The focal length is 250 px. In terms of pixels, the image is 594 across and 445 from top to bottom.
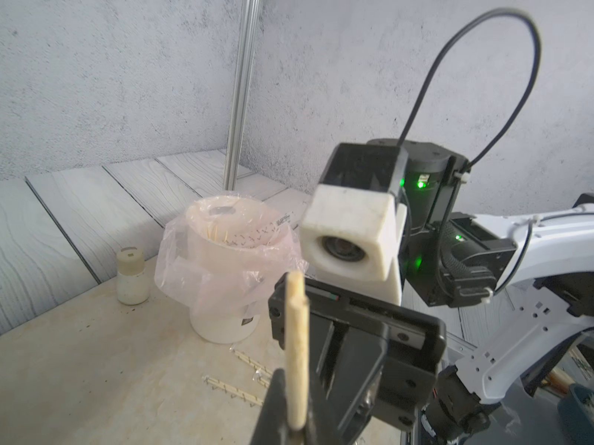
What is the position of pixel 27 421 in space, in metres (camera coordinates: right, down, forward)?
(-0.383, 0.262, 0.322)

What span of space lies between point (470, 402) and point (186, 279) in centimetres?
47.3

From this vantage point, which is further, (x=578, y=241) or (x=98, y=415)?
(x=98, y=415)

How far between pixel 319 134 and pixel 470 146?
360 millimetres

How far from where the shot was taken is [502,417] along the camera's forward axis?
55.9 centimetres

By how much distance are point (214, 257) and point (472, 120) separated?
608mm

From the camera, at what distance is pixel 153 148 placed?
1.886 ft

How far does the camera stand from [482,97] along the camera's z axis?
0.556m

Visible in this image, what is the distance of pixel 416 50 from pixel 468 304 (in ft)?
1.870

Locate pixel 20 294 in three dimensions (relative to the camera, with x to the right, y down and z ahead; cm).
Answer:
(-49.4, 12.1, 41.7)

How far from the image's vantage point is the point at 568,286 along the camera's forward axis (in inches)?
12.44

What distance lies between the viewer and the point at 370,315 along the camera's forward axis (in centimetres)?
14.2

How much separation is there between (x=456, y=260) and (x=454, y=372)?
32.0 cm

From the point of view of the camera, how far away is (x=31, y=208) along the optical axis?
40.1cm

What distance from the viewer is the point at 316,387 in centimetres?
7.9

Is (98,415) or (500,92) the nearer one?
(98,415)

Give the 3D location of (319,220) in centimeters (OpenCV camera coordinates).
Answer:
(0.8, 0.0, 8.9)

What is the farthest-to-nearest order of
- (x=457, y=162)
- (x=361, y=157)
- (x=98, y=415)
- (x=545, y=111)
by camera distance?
(x=545, y=111) > (x=98, y=415) > (x=457, y=162) > (x=361, y=157)

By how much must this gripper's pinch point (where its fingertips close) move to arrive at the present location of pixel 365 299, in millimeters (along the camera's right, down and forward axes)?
(44, -12, 56)

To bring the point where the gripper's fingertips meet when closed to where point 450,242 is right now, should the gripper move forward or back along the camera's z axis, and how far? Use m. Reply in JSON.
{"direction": "forward", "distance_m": 0.121}

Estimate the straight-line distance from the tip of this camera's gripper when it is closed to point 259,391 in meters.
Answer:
0.435

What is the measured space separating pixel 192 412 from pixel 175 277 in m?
0.223

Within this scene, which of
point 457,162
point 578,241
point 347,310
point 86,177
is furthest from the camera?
point 86,177

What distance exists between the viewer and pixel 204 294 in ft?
1.161

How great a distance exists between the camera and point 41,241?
42.5cm

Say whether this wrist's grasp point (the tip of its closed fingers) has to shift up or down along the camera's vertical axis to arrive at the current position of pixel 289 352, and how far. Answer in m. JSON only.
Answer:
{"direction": "up", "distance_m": 0.023}

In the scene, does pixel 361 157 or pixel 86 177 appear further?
pixel 86 177
